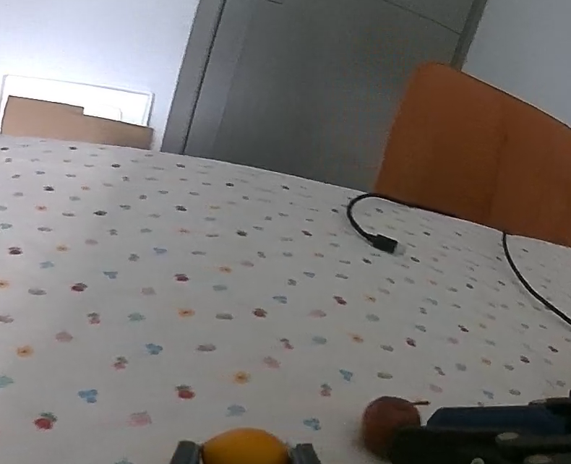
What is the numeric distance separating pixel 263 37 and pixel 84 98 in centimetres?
56.3

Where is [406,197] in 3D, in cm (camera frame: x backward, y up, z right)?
(-67.4, 4.6, 15.3)

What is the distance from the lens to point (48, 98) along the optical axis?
1.474m

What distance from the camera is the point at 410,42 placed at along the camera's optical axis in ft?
5.531

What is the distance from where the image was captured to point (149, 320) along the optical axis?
0.236 metres

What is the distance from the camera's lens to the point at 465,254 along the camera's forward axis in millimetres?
463

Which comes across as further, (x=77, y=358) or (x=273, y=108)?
(x=273, y=108)

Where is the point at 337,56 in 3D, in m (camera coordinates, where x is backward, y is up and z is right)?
(-1.652, 0.566, 0.167)

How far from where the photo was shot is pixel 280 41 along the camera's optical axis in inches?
62.69

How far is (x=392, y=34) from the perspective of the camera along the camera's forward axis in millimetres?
1660

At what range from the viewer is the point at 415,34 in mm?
1678

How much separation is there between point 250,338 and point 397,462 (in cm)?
9.9

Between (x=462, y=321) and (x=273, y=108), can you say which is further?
(x=273, y=108)

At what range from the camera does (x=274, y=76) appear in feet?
5.373

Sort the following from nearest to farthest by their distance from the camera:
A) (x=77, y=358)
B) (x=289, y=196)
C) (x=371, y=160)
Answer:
1. (x=77, y=358)
2. (x=289, y=196)
3. (x=371, y=160)

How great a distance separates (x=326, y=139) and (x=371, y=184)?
247 mm

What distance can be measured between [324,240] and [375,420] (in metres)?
0.193
